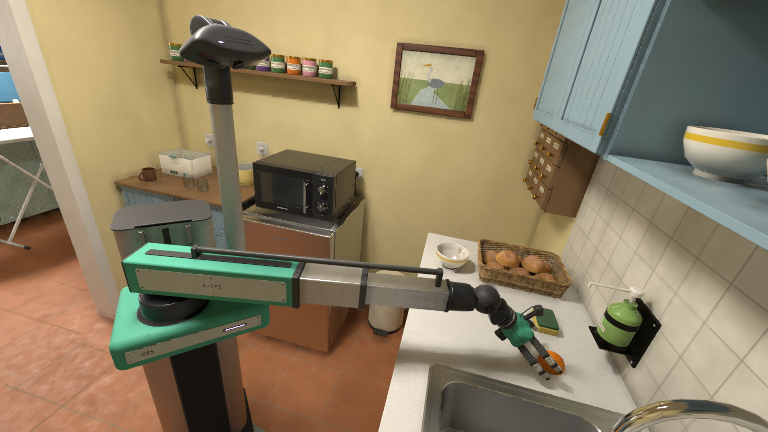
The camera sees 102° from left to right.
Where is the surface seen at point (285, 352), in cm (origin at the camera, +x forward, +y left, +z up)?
(191.2, 60.5, -83.8)

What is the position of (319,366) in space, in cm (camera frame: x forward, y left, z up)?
(184.7, 38.3, -89.3)

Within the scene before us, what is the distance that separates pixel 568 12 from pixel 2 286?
364.9 centimetres

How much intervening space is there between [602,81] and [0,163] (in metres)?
4.18

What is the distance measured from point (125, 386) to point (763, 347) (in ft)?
7.77

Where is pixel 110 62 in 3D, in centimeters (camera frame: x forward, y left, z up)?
(170.1, 149.4, 83.9)

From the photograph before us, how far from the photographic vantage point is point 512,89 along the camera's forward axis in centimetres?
164.1

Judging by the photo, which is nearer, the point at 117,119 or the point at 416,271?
the point at 416,271

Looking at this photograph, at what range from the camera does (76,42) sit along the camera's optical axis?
1539 mm

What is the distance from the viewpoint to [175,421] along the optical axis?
114.1 cm

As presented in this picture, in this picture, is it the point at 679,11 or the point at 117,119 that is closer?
the point at 679,11

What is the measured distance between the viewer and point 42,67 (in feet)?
4.67

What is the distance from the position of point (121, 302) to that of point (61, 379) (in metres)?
1.43

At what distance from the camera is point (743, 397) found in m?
0.55

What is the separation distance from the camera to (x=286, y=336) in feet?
6.28

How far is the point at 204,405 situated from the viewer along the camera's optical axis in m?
1.18

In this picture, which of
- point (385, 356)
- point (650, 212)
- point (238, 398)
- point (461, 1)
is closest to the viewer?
point (650, 212)

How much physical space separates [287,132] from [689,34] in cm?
191.5

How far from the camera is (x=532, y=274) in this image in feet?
4.26

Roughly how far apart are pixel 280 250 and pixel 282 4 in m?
1.37

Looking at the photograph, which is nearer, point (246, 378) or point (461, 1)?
point (461, 1)

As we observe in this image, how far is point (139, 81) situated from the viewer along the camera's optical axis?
1.87m

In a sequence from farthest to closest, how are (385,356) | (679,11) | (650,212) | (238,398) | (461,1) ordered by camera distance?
(385,356) > (461,1) > (238,398) > (650,212) > (679,11)
